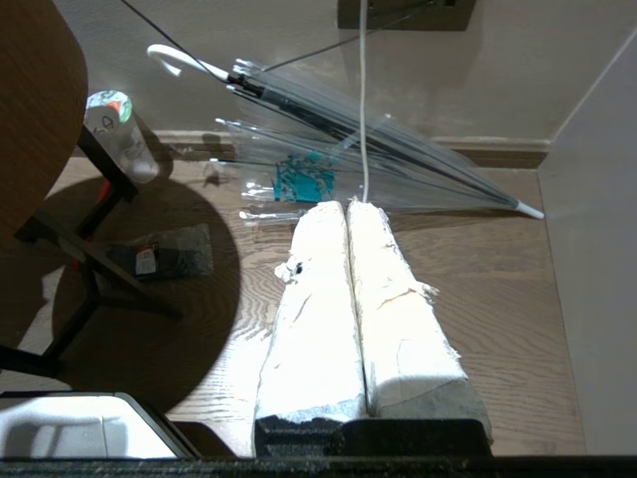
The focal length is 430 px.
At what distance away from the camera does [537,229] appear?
82.2 centimetres

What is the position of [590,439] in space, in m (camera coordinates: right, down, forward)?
(0.413, 0.304, 0.654)

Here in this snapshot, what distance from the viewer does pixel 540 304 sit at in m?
0.762

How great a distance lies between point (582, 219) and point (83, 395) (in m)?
0.756

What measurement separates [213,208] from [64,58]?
0.495 metres

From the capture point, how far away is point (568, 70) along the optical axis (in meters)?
0.664

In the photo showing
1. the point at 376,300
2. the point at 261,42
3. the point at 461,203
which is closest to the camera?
the point at 376,300

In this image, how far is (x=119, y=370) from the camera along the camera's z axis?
71.4 centimetres

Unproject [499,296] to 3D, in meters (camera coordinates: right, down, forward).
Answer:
(0.320, 0.102, 0.768)

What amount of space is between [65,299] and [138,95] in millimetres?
393

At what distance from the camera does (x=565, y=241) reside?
752 mm

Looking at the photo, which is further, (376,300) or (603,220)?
(603,220)

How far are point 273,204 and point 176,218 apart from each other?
0.205 m

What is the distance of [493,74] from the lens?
26.61 inches

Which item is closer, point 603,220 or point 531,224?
point 603,220

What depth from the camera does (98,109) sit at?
714 millimetres

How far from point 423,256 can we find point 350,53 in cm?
37.8

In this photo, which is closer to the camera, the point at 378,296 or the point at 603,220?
the point at 378,296

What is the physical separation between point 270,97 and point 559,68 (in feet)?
1.447

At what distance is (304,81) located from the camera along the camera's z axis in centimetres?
66.2

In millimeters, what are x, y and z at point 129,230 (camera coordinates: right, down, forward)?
(-368, -17, 823)

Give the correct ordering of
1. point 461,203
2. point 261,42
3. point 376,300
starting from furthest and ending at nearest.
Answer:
point 461,203
point 261,42
point 376,300

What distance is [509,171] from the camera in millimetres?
874
